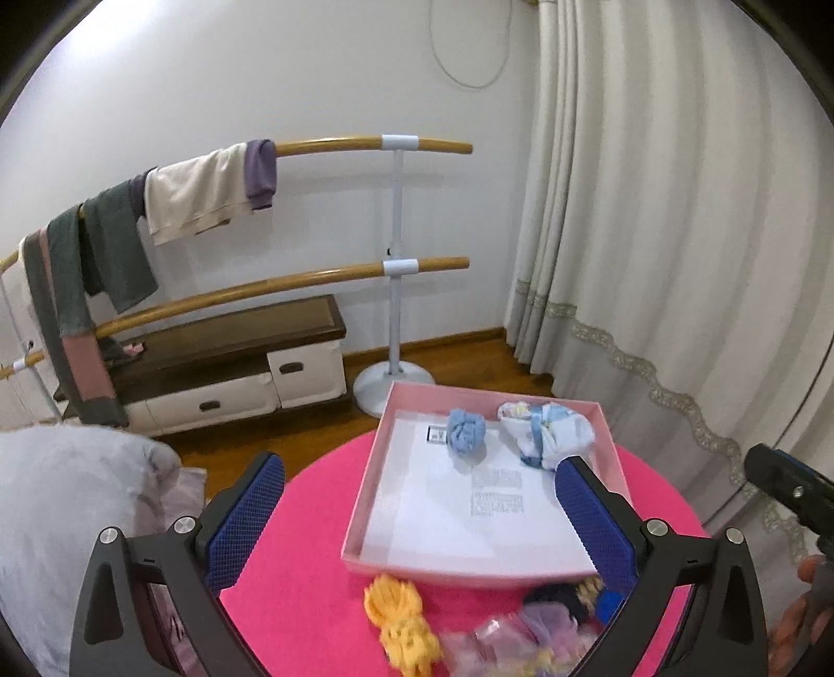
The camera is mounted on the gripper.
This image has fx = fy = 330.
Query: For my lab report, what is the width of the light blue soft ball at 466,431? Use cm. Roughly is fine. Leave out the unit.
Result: 4
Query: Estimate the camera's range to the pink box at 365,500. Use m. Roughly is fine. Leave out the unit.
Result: 0.28
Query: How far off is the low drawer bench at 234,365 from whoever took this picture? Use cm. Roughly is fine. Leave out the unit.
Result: 114
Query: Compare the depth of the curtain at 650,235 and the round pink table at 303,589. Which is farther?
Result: curtain
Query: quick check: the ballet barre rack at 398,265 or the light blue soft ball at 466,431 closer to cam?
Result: light blue soft ball
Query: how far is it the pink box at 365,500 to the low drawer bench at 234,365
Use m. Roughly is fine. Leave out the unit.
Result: 1.10
